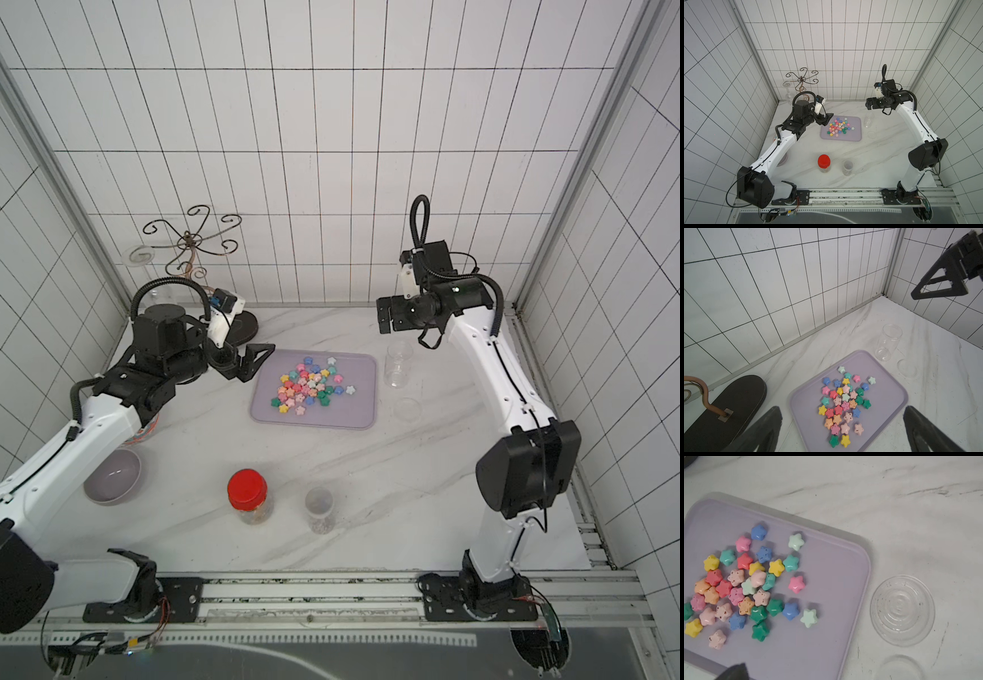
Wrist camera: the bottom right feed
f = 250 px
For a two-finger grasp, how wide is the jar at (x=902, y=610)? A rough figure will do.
4 inches

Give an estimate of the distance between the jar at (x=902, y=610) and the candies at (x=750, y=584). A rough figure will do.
9 inches

